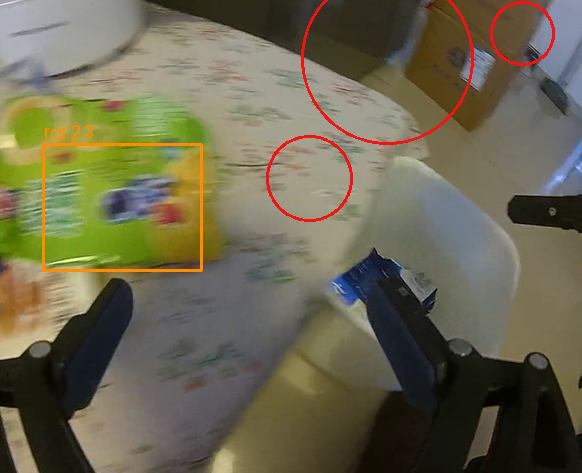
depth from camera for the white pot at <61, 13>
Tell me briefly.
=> About 0.187 metres.
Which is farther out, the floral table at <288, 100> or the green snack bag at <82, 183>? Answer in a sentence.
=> That's the floral table.
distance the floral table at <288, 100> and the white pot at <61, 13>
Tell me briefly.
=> roughly 0.253 metres
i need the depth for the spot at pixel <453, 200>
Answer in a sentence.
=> Its depth is about 0.365 metres.
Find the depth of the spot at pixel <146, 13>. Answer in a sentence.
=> Its depth is about 0.357 metres.
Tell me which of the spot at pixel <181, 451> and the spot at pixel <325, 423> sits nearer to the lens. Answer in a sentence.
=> Pretty sure it's the spot at pixel <181, 451>.
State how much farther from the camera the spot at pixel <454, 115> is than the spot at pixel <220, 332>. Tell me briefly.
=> by 0.758 metres
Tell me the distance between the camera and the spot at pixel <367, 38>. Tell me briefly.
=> 0.694 metres from the camera.
